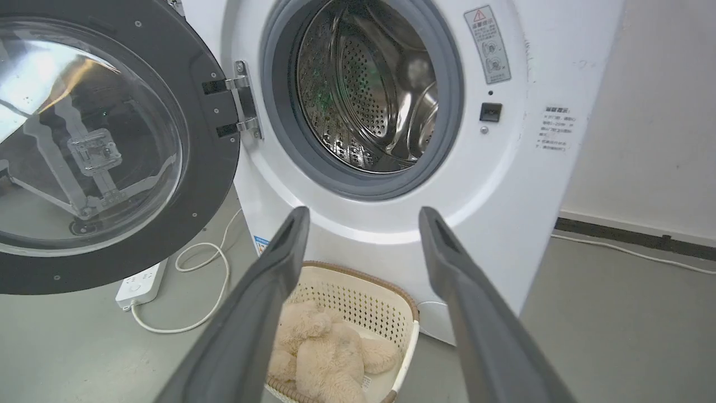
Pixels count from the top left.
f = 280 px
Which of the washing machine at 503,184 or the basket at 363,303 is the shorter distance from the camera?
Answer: the washing machine
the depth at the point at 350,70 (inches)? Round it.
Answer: 28 inches
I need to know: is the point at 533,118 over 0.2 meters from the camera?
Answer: yes
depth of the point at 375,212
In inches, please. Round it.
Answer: 19 inches
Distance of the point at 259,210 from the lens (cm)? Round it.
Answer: 63 centimeters
